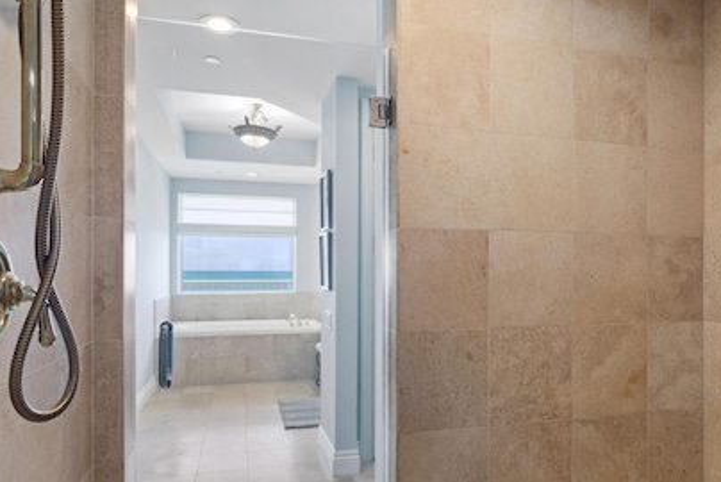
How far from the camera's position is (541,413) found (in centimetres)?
148

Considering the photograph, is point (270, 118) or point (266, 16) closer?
point (266, 16)

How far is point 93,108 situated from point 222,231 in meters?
5.32

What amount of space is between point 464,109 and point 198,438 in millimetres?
3490

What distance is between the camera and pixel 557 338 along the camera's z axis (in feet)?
4.94

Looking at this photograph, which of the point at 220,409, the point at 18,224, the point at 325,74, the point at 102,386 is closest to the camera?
the point at 18,224

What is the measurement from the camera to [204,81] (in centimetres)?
328

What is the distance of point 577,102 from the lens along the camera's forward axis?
1551mm

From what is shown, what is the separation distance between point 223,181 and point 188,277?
1.37 metres

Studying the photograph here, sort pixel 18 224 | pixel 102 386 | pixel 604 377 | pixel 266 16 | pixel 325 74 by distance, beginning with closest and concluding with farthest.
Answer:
pixel 18 224 → pixel 102 386 → pixel 604 377 → pixel 266 16 → pixel 325 74

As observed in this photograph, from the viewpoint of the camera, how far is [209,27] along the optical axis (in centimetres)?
231

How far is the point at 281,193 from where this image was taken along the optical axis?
22.0ft

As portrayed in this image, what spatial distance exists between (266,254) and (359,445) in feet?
12.8

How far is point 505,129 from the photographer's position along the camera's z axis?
1487mm

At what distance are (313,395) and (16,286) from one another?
460 cm

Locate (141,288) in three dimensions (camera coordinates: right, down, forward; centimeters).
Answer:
(-212, 46, 474)

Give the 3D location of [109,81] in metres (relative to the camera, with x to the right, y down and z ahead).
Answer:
(-0.67, -0.43, 1.33)

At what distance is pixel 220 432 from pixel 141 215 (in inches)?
89.9

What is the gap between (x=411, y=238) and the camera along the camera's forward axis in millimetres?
1405

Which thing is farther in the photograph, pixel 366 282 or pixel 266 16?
pixel 366 282

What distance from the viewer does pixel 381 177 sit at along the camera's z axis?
1624 millimetres

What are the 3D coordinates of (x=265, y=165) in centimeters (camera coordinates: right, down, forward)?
(-111, -89, 570)

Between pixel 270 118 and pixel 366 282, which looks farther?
pixel 270 118
